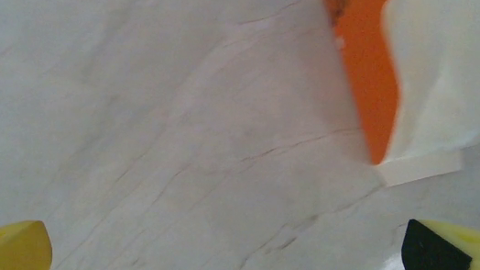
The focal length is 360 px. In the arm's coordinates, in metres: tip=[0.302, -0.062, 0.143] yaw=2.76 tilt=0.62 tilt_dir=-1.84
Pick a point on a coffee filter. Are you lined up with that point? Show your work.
Coffee filter: pixel (432, 19)
Where the gripper would land if lowered straight down: (242, 193)
Offset right in the picture ≈ 0.074 m
Offset up in the picture ≈ 0.071 m
Picture right, in the arm's axes = (cos(yaw), sin(yaw)) = (cos(2.76), sin(2.76)) = (-0.928, 0.372)
Picture up, in the arm's axes = (-sin(yaw), cos(yaw)) = (-0.372, -0.928)
Move = offset right × picture right + offset up × picture up = 0.074 × (-0.928, 0.372) + 0.071 × (-0.372, -0.928) = (-0.095, -0.038) m
Target = tip + move = (0.302, -0.062) + (-0.095, -0.038) = (0.207, -0.100) m
Distance to move = √((-0.095)² + (-0.038)²) = 0.102 m
Lined up (within 0.02 m)? 0.102 ≥ 0.02, so no
